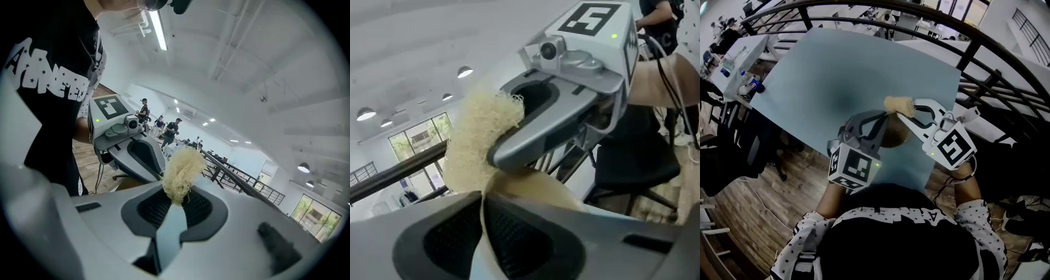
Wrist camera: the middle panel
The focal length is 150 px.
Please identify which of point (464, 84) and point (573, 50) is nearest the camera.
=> Point (573, 50).
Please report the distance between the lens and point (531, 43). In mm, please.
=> Approx. 4564 millimetres.
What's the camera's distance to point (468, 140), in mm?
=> Approx. 112 millimetres.
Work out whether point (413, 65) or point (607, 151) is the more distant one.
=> Point (413, 65).
